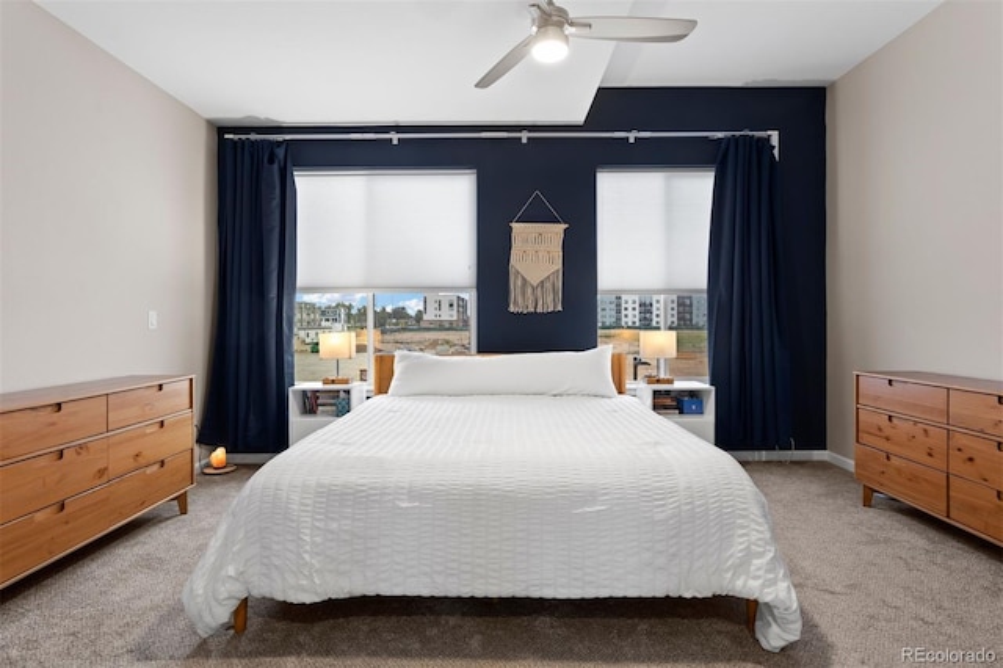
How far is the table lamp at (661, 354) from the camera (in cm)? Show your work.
Edges: (658, 330), (658, 380)
Real size: about 35.5 cm
Apparent size = 380 - 330 = 50 px
Focal length: about 560 px
Distance from the camera = focal length * real size / apparent size = 560 * 35.5 / 50 = 397.6 cm
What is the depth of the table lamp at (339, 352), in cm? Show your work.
Edges: (338, 331), (338, 380)
Real size: about 34.9 cm
Apparent size = 380 - 331 = 49 px
Distance from the camera = focal length * real size / apparent size = 560 * 34.9 / 49 = 398.9 cm
